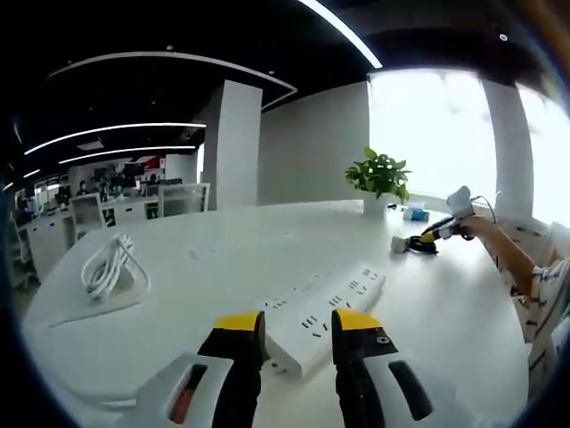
Pixel 312,336 is at a depth of 0.15 m.
In camera coordinates, pixel 199,312 has a depth of 0.20 m.
Relative to the camera, pixel 223,82 sits at a depth of 2.16 m.
The camera's distance to pixel 171,265 comes out to 0.31 m.
In the real scene, pixel 312,336 and pixel 199,312 are separated by 0.14 m, point to point.
Of pixel 235,81 and pixel 142,185, the lower depth value goes to pixel 235,81.
Pixel 378,113 sits 2.05 m from the camera.
The actual distance between pixel 235,81 and pixel 142,185 is close to 3.28 m.
